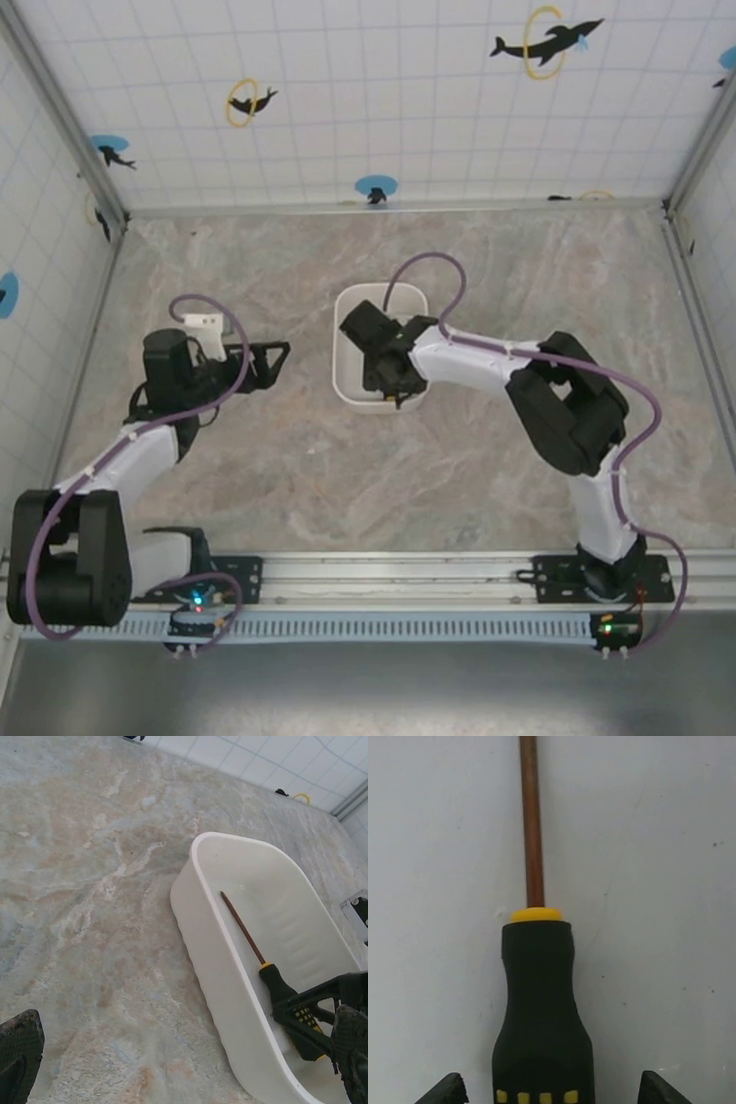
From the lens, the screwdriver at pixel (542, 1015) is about 9.0 cm away.
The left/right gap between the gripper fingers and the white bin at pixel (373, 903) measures 5.5 cm left.
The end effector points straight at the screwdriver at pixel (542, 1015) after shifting 0.2 cm left and 2.1 cm up.
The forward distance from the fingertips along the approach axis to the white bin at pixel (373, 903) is 3.8 cm.
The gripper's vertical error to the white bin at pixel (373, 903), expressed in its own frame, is 3.9 cm up.
